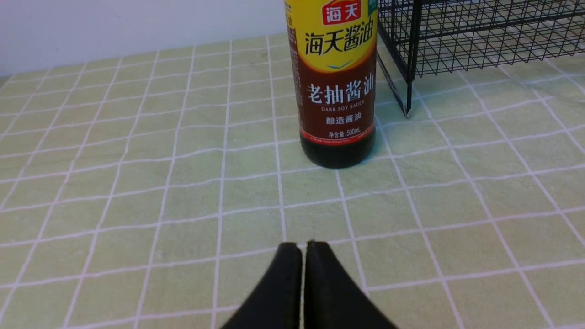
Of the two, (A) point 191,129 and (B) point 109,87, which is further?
(B) point 109,87

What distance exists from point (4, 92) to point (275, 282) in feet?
1.865

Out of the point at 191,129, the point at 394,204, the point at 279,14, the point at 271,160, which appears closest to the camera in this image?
the point at 394,204

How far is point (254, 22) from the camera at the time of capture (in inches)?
21.40

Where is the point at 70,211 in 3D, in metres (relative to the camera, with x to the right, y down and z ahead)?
(-0.184, 0.034, 0.341)

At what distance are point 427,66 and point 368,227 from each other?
0.229m

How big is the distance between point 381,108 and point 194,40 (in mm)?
289

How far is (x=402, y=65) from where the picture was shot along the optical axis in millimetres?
375

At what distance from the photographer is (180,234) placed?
1.013ft

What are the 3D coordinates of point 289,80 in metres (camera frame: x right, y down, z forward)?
(-0.005, -0.100, 0.458)

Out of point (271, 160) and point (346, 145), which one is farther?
point (271, 160)

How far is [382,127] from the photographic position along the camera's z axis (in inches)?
14.77

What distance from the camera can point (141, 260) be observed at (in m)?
0.295

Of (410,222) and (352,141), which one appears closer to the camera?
(410,222)

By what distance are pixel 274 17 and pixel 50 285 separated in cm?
40.5

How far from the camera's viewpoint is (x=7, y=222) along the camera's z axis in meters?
0.339

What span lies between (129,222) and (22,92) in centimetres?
31.0

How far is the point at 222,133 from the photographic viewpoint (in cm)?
39.8

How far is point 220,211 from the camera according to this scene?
0.322 m

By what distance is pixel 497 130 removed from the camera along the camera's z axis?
35.2 cm

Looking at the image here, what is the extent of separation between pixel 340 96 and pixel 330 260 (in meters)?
0.206

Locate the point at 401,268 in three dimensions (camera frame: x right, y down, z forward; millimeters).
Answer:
(69, 64, 266)

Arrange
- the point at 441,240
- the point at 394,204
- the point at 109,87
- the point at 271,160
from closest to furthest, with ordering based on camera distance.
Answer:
1. the point at 441,240
2. the point at 394,204
3. the point at 271,160
4. the point at 109,87
